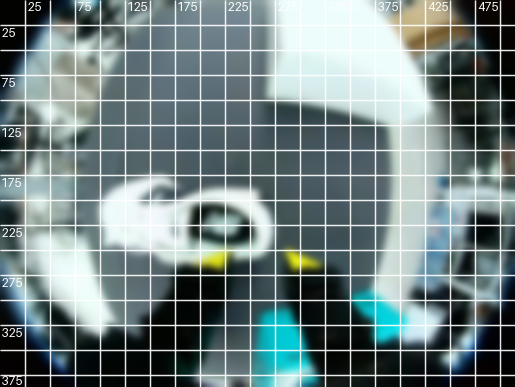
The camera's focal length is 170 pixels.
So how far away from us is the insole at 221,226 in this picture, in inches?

9.0 inches.

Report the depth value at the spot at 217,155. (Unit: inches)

10.4 inches.

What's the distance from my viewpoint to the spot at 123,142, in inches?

9.4 inches.

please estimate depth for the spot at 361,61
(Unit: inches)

5.5 inches.

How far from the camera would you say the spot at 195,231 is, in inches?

8.8 inches.

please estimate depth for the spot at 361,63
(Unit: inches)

5.5 inches.

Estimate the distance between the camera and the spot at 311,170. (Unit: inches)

11.1 inches.

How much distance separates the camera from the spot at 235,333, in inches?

10.9 inches.

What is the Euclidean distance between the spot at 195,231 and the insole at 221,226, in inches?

1.6 inches.

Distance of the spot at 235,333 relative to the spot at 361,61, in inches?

20.9 inches.

